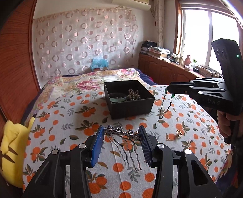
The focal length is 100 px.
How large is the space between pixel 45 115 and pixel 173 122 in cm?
42.2

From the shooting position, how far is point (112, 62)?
2.054m

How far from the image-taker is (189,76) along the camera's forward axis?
43.26 inches

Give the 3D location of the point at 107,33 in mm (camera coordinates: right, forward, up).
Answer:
(-287, 1663, 1391)

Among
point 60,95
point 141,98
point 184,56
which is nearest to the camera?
point 141,98

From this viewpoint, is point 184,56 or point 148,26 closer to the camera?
point 184,56

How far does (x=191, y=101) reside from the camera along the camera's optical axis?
1.199ft

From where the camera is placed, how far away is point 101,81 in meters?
1.154

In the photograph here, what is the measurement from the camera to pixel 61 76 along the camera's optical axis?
3.921ft

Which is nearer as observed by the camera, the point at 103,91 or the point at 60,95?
the point at 103,91

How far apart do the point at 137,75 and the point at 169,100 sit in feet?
3.551

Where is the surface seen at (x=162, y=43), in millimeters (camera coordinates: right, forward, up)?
(952, 1784, 1277)

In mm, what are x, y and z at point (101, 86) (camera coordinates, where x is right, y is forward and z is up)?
(-220, 1032, 136)

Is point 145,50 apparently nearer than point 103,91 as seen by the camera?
No

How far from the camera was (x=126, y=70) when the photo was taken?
1.499m

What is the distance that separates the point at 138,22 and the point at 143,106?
7.663 feet

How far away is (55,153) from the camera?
2.25 inches

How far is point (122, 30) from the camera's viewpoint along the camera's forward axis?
1699 mm

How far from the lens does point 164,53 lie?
157.3cm

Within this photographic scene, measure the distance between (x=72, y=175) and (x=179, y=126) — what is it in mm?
299

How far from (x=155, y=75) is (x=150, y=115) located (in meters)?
1.738

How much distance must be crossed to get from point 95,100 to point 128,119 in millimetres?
139

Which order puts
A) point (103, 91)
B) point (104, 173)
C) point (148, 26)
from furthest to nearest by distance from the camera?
point (148, 26), point (103, 91), point (104, 173)
